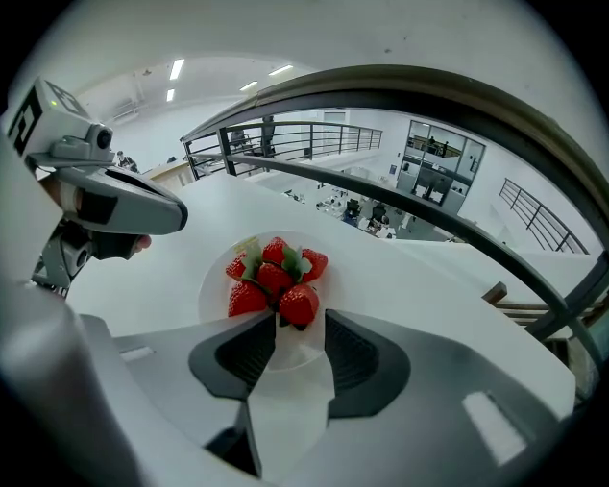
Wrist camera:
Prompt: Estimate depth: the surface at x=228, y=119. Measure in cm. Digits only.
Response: 45.9

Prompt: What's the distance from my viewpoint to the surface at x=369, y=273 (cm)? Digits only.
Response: 17.1

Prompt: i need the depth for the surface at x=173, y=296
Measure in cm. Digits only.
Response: 14.0

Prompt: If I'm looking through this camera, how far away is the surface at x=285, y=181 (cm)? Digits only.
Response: 299.8

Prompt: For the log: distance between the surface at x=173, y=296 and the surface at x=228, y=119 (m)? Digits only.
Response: 0.697

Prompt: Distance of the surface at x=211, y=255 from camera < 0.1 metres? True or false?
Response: False.

